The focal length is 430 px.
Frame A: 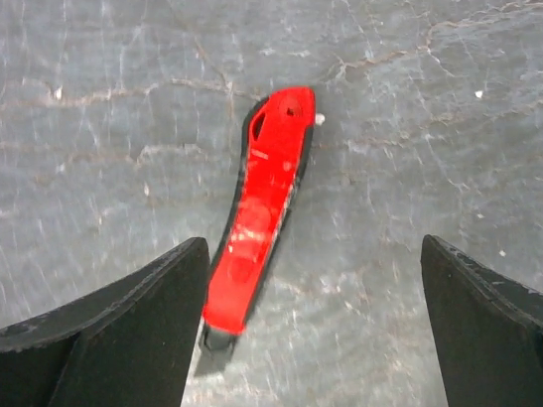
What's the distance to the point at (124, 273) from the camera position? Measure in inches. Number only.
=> 10.5
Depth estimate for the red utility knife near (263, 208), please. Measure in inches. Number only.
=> 9.2
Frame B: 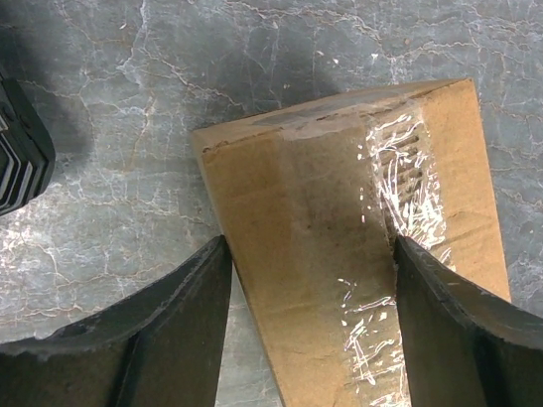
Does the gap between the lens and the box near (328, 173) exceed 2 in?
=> Yes
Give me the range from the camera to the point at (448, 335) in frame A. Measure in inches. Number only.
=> 4.4
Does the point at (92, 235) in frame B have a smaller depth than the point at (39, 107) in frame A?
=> Yes
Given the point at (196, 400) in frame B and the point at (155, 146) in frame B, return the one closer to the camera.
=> point at (196, 400) in frame B
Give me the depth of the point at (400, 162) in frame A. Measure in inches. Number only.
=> 9.8
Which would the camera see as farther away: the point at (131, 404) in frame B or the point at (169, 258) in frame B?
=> point at (169, 258) in frame B
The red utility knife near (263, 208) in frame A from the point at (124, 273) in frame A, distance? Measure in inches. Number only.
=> 3.8
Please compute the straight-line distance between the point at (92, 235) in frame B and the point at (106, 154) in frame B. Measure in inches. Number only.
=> 1.7
